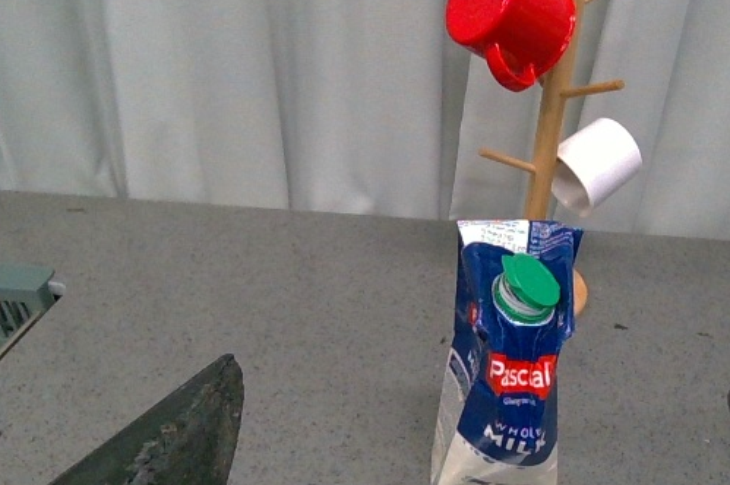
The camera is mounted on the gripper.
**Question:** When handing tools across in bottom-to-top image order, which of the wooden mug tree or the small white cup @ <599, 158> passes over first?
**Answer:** the small white cup

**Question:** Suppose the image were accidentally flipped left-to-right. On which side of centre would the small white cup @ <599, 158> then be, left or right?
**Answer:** left

